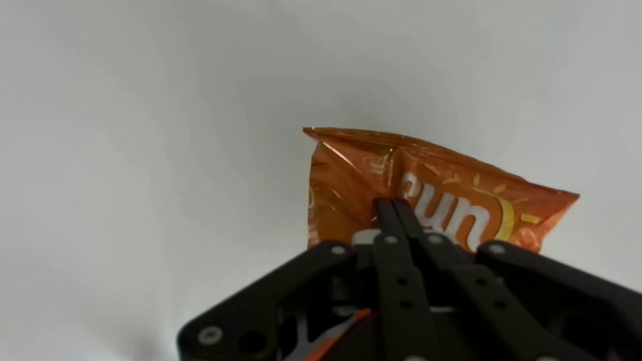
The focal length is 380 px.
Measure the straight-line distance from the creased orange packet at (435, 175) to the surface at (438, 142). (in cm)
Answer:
7.8cm
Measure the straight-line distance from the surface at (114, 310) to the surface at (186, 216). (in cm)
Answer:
8.8cm
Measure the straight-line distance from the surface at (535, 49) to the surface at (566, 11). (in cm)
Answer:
2.8cm
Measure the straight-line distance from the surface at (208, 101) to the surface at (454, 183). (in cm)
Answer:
17.3cm
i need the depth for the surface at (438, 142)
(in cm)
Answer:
24.2cm
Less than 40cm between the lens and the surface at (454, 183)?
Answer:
Yes
